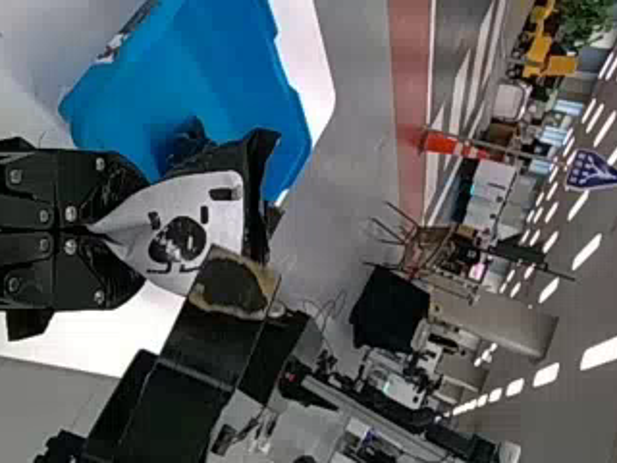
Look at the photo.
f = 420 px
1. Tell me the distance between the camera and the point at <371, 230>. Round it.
4.2 m.
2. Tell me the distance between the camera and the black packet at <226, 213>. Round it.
0.2 m.
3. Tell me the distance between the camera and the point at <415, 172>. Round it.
4.9 m.
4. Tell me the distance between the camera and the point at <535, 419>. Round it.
5.4 m.
